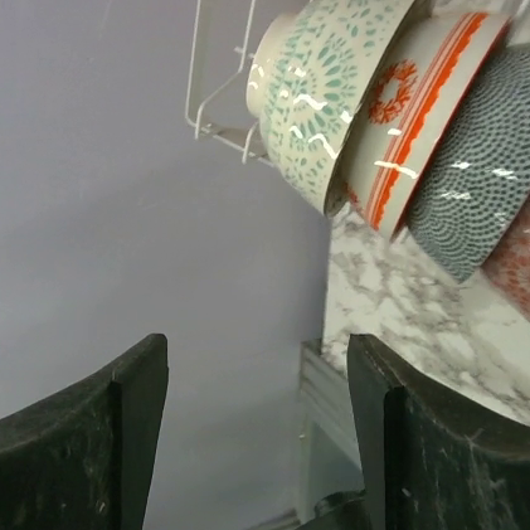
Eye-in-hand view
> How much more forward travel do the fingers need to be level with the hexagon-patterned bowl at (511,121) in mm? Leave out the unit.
77
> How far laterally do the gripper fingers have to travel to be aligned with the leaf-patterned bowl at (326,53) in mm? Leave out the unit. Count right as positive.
+27
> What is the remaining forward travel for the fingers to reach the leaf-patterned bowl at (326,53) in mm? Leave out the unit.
113
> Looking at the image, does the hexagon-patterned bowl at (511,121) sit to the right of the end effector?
yes
